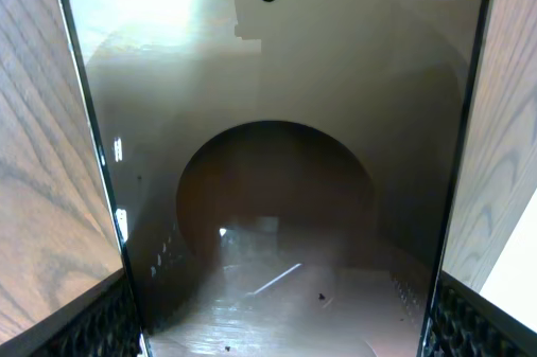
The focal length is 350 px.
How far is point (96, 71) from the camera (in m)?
0.076
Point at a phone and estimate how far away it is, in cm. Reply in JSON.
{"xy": [277, 86], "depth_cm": 7.7}
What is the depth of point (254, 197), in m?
0.088
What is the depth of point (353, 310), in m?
0.099
